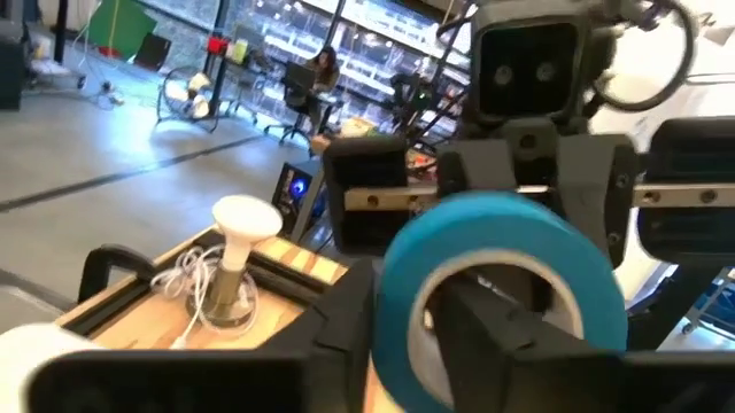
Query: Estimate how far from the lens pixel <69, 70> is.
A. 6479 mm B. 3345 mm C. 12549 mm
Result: B
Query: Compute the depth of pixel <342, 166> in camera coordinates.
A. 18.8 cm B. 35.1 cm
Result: A
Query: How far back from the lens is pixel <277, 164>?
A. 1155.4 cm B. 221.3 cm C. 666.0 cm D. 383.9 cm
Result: D
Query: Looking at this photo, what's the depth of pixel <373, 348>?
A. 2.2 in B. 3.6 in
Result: B
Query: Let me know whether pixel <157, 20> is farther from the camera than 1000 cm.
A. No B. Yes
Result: A
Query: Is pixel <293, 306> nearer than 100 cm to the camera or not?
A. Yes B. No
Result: A
